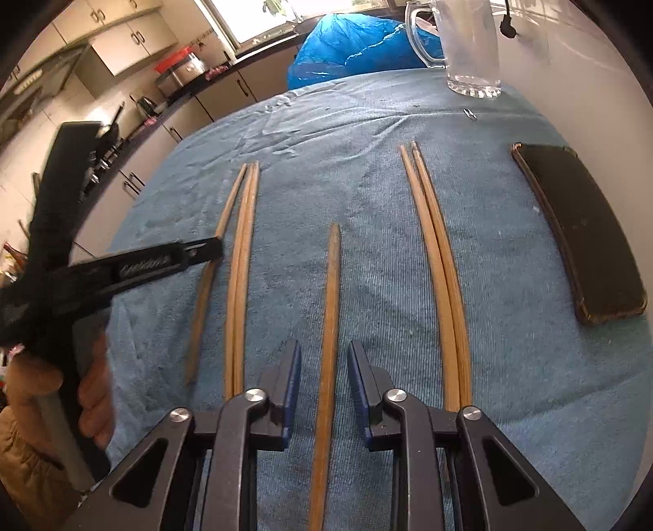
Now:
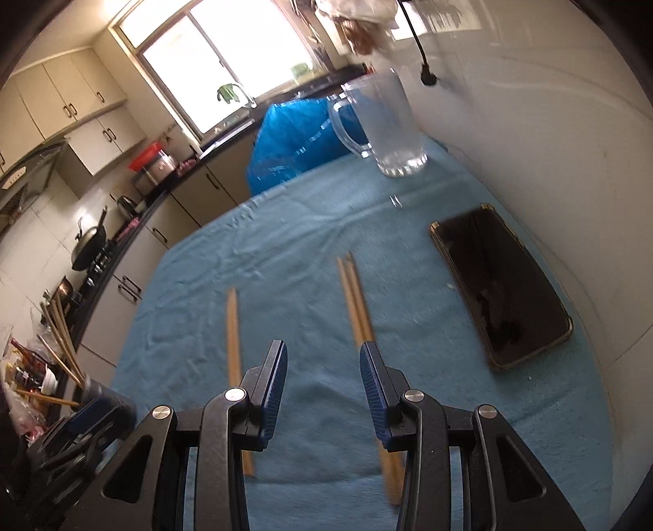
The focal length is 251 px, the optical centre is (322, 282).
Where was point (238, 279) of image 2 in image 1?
[264, 157]
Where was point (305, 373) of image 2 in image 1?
[345, 271]
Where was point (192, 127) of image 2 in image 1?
[229, 36]
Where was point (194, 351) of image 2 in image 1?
[192, 232]
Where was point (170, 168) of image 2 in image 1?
[199, 71]
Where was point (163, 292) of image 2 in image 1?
[170, 177]
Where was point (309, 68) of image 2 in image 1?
[368, 0]
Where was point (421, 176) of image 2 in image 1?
[496, 104]
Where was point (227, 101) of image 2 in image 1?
[273, 13]
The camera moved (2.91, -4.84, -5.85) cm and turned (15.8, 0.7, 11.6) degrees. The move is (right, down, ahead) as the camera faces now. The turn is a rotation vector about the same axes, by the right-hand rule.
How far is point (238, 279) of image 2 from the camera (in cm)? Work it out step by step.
In image 1: (264, 157)
Lens distortion: too large to triangulate
Depth ≈ 34.4 cm
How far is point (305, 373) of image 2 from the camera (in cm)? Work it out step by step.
In image 1: (345, 271)
Lens distortion: small
Without the rotation = (345, 271) rotated by (-15.8, -0.7, -11.6) degrees = (347, 337)
Shift in x = 347 − 305 = 42 px
Pixels from centre = 347 − 322 = 25 px
Depth = (focal length × move right − pixels from centre × move ahead) / shift = (251 × 2.91 − 25 × (-5.85)) / 42 = (730.41 − (-146.25)) / 42 = 876.66 / 42 = 20.9 cm
